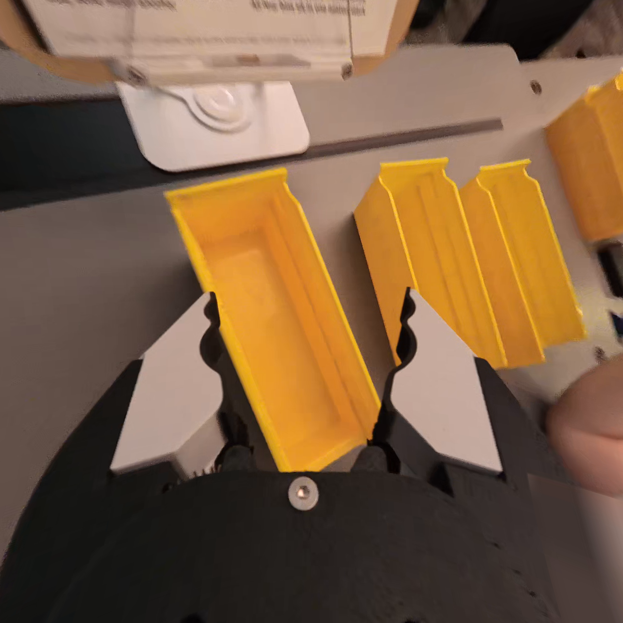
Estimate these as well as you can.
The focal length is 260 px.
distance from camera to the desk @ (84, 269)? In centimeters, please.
~29.1 cm.

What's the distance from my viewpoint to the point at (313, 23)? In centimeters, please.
~22.7 cm.

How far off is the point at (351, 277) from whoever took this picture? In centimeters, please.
~39.3 cm.

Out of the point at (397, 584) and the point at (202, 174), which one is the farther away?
The point at (202, 174).

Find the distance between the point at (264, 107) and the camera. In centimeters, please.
~37.5 cm.

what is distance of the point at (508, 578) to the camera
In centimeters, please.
~4.0 cm.

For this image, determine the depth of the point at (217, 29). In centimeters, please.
~20.4 cm.

